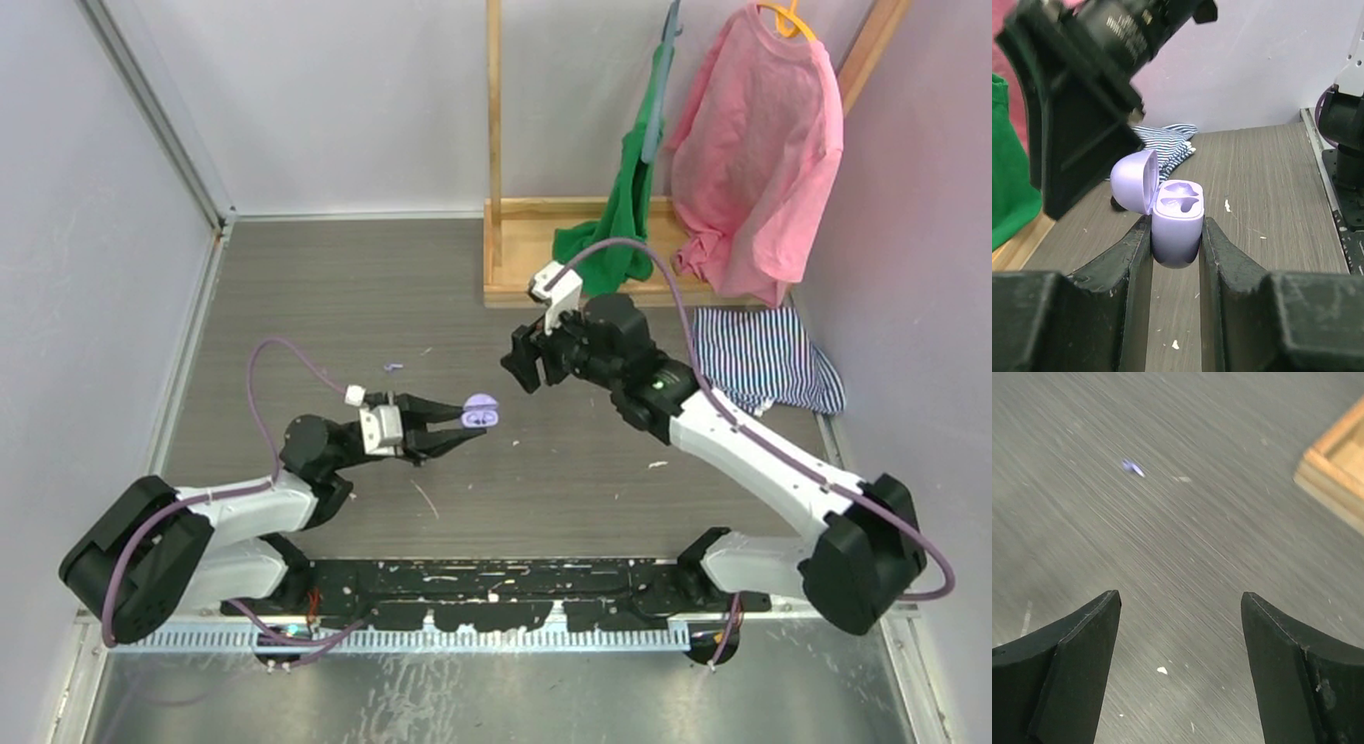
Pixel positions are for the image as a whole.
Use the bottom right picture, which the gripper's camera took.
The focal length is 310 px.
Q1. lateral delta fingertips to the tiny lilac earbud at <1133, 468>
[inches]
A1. To be in line with the tiny lilac earbud at <1133, 468>, the fingertips should slide 2.6 in to the left.

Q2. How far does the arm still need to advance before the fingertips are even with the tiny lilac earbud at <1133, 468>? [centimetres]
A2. The along-axis distance from the fingertips to the tiny lilac earbud at <1133, 468> works out to 28.1 cm.

